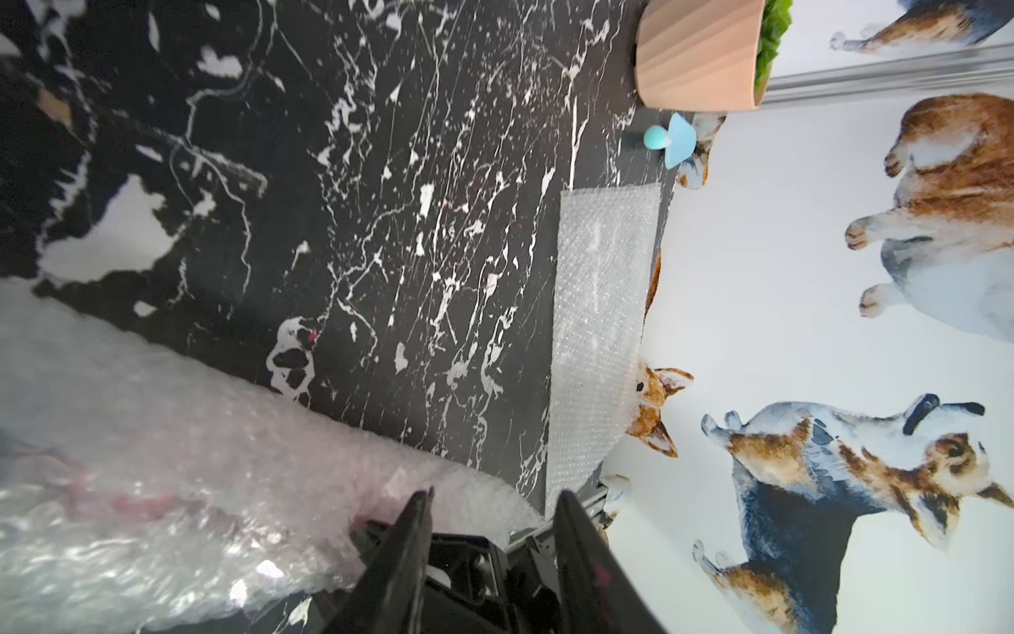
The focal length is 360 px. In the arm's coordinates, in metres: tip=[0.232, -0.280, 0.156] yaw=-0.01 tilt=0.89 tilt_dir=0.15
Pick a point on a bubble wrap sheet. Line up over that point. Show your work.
Bubble wrap sheet: at (607, 218)
Where the gripper would land: (276, 352)
Offset right in the picture ≈ 0.373 m
Offset up in the picture ≈ 0.032 m
Picture right, in the arm's axes = (cos(yaw), sin(yaw)) = (cos(-0.01), sin(-0.01)) = (1.000, -0.010)
Picture up, in the arm's axes = (-sin(yaw), cos(yaw)) = (0.010, 1.000)
Move = offset right × picture right + offset up × picture up = 0.373 × (1.000, -0.010) + 0.032 × (0.010, 1.000) = (0.373, 0.028) m
Target = tip + move = (0.232, -0.280) + (0.373, 0.028) = (0.605, -0.252) m
Length of the move = √(0.373² + 0.028²) = 0.374 m
Lined up to begin with (within 0.02 m)? 0.374 ≥ 0.02, so no
